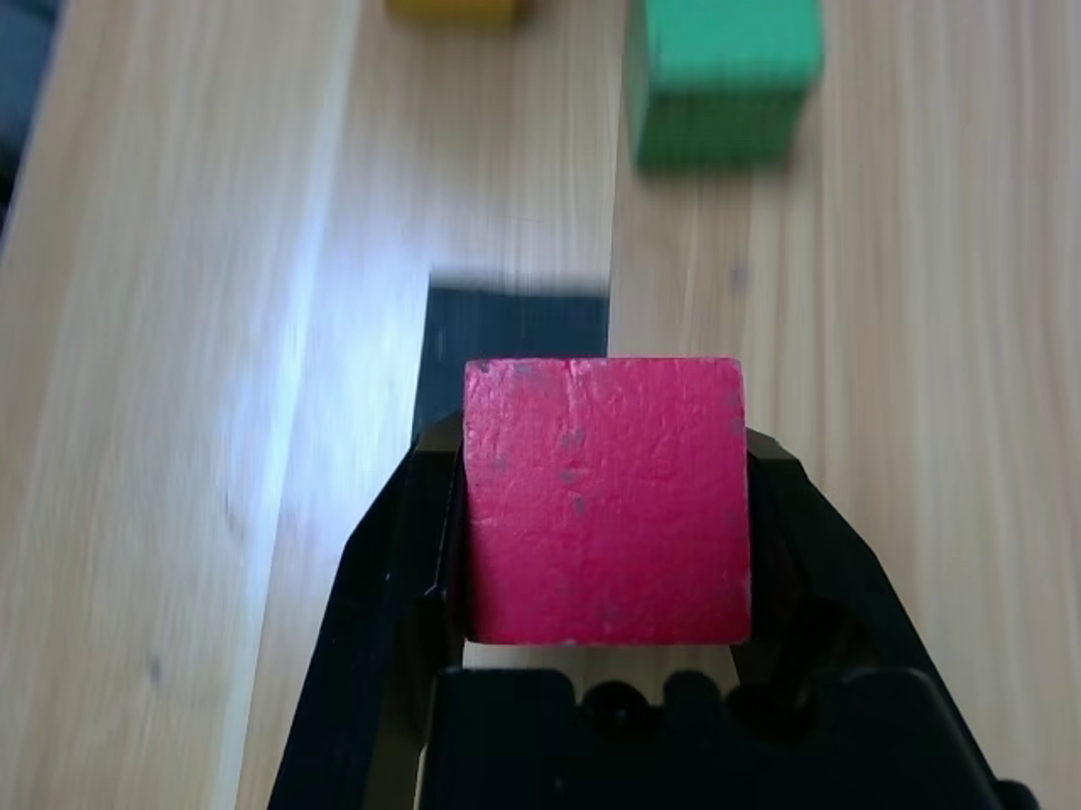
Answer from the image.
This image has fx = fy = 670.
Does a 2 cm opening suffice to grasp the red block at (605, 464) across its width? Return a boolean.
false
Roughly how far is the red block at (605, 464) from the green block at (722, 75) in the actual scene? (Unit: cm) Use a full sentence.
The straight-line distance between the red block at (605, 464) and the green block at (722, 75) is 11.6 cm.
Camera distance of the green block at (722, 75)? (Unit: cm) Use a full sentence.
In this image, the depth of the green block at (722, 75) is roughly 16.2 cm.
